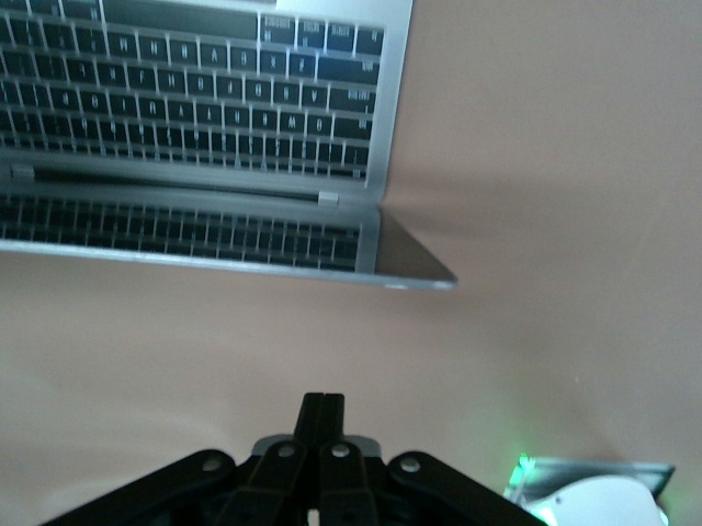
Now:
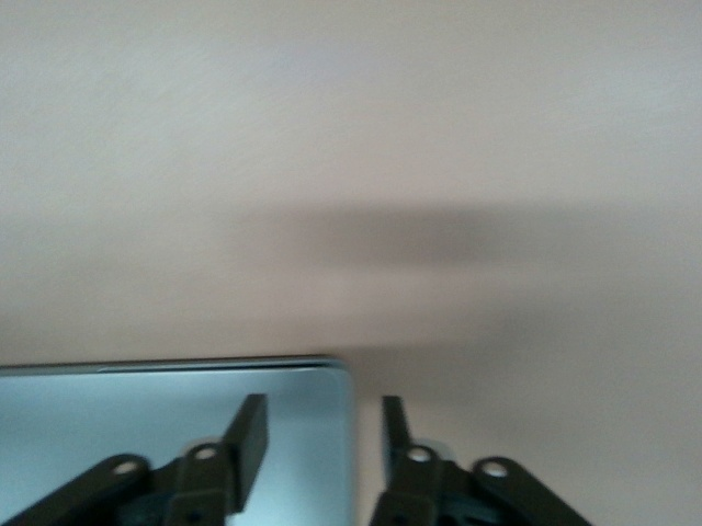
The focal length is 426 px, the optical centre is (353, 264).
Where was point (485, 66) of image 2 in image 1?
out of view
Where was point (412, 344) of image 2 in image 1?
out of view
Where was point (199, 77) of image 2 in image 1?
out of view
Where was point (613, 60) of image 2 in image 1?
out of view
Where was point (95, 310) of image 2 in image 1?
out of view
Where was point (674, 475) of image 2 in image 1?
[678, 62]
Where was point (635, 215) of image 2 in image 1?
out of view
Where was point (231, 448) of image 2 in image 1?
on the gripper
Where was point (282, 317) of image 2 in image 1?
out of view
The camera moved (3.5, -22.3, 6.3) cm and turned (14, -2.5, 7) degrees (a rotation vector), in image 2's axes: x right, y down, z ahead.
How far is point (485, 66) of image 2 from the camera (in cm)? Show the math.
In image 1: out of view, so can't triangulate
Depth ≈ 19.9 cm
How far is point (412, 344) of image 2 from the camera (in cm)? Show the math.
In image 1: out of view, so can't triangulate
Depth ≈ 22.8 cm
